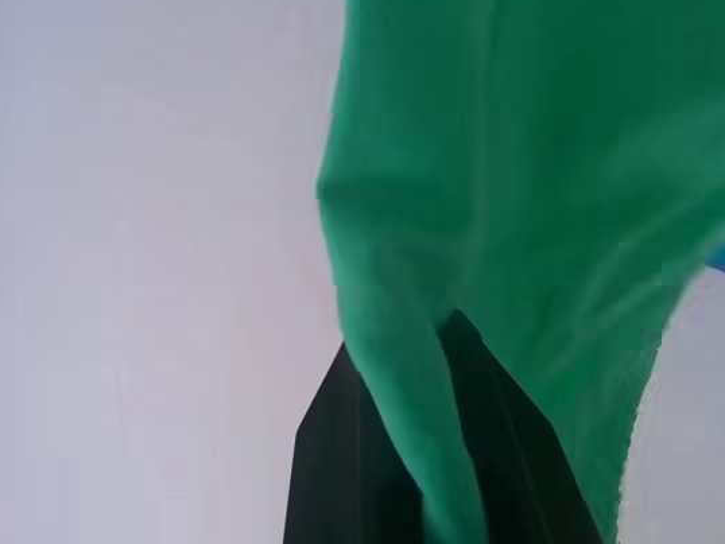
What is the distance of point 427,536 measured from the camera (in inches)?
2.42

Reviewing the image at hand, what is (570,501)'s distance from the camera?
0.061m

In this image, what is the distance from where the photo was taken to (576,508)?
0.200ft

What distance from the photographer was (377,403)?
0.067m

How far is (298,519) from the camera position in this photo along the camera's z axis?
0.193 ft

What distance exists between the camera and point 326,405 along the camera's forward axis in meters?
0.067

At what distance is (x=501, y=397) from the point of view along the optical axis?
7.0cm

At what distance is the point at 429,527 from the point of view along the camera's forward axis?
0.062m

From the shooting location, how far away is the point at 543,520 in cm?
5.9
